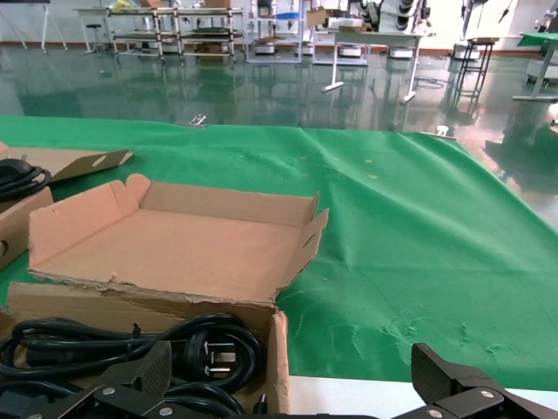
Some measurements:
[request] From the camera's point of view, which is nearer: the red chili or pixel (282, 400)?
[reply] no red chili in view
[request] Which of pixel (63, 84) and pixel (343, 338) is at the greater distance from the camera?
[reply] pixel (63, 84)
[request] Calculate the distance from pixel (278, 44) to pixel (375, 175). A rough figure will do.
[reply] approximately 4.87 m
